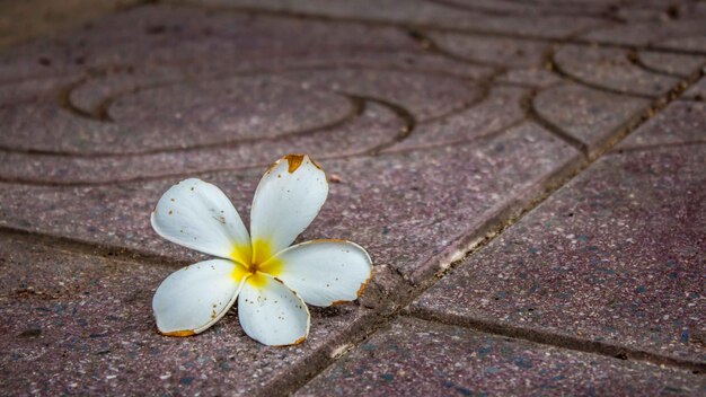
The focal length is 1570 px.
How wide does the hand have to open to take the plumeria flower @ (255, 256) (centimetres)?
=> I'd say 6.4 cm.
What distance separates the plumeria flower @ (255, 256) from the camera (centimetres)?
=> Depth: 49.3 cm.
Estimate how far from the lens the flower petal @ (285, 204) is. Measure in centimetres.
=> The depth is 49.2 cm.
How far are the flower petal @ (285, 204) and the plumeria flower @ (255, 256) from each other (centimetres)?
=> About 1.9 cm.
